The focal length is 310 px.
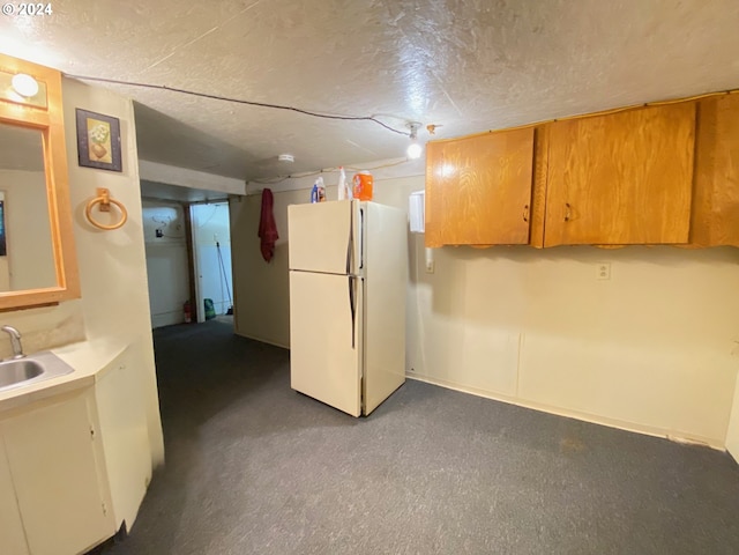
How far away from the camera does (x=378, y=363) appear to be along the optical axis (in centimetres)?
249

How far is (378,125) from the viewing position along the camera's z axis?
2068 millimetres

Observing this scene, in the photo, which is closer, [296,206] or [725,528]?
[725,528]

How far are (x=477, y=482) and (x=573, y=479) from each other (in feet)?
1.80

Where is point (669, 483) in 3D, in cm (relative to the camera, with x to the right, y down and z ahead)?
(166, 114, 174)

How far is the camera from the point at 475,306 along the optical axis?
8.76ft

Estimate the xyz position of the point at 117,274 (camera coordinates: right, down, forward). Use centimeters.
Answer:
(-133, -2, 165)

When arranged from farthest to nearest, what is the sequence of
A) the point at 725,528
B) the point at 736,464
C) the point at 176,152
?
the point at 176,152 → the point at 736,464 → the point at 725,528

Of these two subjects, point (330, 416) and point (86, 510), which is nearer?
point (86, 510)

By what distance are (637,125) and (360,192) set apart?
1.70 m

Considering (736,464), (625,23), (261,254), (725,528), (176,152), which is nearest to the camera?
(625,23)

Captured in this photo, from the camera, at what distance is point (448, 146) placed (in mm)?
2223

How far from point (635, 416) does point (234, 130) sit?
3.40 meters

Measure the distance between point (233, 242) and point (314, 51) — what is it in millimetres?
3479

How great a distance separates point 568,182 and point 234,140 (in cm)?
230

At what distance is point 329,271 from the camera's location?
92.1 inches

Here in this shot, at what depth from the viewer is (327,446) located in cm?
207

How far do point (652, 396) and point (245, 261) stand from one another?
429 centimetres

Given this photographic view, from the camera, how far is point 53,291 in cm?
142

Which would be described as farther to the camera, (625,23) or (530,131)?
(530,131)

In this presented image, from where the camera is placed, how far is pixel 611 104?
1741mm

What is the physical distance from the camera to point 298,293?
2.57 m

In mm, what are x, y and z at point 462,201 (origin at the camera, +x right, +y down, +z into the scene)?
(655, -533, 2211)
